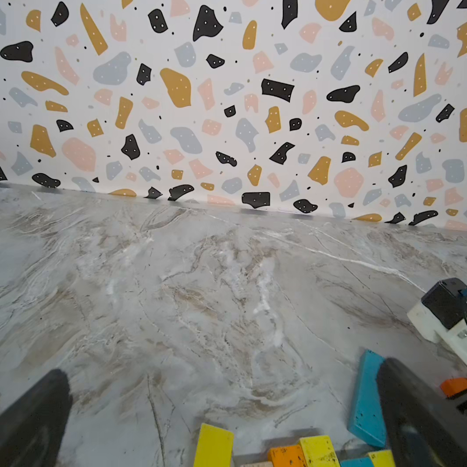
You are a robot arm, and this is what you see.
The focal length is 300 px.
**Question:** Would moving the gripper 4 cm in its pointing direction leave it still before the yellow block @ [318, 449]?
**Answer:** yep

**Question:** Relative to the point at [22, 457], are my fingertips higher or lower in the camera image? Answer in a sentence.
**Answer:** In the camera image, the fingertips appear higher than the point at [22, 457].

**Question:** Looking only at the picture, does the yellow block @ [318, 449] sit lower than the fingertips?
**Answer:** Yep.

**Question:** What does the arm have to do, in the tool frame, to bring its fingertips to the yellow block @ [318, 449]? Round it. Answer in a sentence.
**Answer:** Move the gripper 4 in to the right, 8 in down and 3 in forward.

